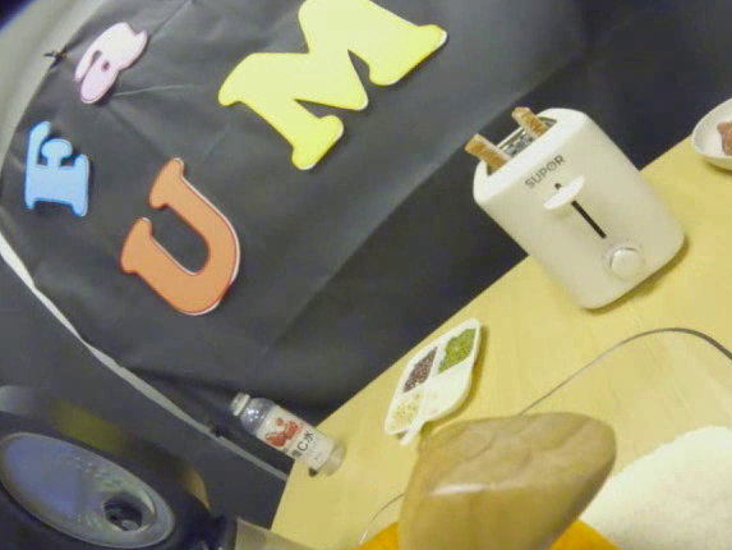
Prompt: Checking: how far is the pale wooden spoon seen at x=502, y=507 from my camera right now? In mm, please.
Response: ~57 millimeters

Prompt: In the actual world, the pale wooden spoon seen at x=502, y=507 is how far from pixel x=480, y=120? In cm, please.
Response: ~64.2 centimeters

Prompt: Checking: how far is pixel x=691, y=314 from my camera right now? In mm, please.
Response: ~238 millimeters

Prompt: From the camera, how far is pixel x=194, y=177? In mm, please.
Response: ~762 millimeters

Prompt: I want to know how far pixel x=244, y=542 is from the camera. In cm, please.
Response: ~23.0 centimeters

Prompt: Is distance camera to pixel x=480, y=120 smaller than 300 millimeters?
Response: no

